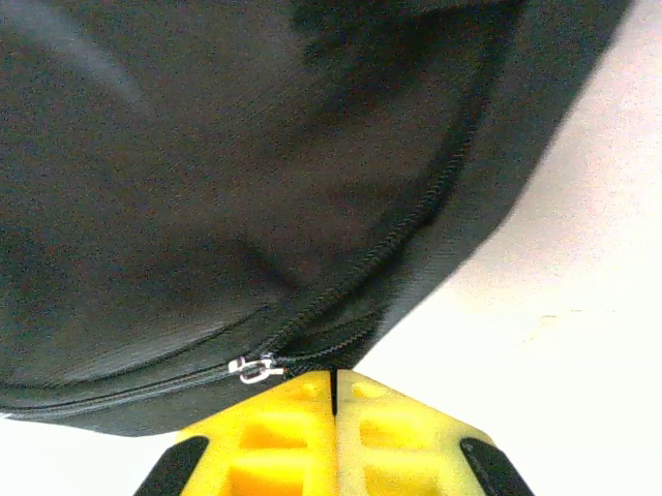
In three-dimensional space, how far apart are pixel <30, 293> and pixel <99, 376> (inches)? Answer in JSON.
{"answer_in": 2.3}
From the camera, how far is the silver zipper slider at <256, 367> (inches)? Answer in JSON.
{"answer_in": 4.7}
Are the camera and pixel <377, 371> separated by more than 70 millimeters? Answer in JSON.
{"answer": true}
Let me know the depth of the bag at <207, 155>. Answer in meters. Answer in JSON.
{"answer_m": 0.154}
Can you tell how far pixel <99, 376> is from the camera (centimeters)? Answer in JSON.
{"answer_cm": 14.2}
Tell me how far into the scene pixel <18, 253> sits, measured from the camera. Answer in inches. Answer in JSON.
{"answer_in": 6.9}
